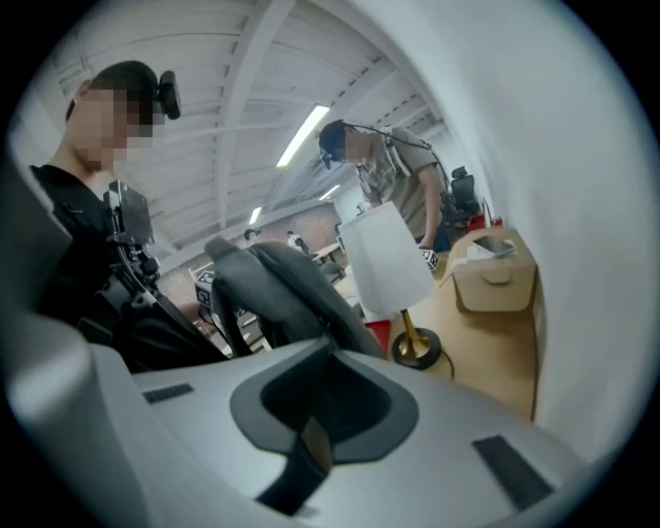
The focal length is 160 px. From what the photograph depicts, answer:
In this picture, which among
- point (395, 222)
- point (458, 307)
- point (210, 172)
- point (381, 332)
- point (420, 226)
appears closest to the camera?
point (395, 222)

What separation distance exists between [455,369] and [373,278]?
11.75 inches

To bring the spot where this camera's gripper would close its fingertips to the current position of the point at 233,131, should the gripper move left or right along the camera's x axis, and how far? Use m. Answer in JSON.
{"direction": "left", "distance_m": 1.182}

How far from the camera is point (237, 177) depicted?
8.548 ft

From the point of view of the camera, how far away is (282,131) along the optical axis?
205.2 cm

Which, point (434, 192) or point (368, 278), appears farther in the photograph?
point (434, 192)

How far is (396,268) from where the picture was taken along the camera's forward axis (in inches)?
9.65

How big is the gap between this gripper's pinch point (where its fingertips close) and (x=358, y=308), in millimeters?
564

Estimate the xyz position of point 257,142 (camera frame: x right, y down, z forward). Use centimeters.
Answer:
(-118.1, -197.9, 203.0)

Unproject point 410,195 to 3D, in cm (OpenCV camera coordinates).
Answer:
(43.5, -37.0, 74.4)

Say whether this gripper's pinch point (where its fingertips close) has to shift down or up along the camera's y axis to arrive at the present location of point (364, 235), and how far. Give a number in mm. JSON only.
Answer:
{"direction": "up", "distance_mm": 100}

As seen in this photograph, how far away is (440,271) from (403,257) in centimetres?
54.4

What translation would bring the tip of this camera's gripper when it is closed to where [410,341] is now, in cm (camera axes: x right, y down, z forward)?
(21.2, 14.3, 23.8)

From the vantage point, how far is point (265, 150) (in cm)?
230.5

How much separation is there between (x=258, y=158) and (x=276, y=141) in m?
0.468

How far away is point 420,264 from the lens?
250mm

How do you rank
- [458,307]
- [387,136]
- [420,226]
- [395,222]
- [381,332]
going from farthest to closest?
[420,226] → [387,136] → [381,332] → [458,307] → [395,222]

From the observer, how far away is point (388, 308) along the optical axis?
256 millimetres

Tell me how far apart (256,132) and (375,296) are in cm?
281.9

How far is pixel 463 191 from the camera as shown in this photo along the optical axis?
2.122 metres

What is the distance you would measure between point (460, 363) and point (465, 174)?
3.227 metres

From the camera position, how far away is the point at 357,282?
29.3 cm

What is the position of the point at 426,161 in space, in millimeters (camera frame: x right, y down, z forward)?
(466, -497, 603)

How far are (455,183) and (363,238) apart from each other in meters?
3.316

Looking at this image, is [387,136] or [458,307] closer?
[458,307]

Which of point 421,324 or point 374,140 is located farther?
point 374,140

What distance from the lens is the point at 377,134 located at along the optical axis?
0.655m
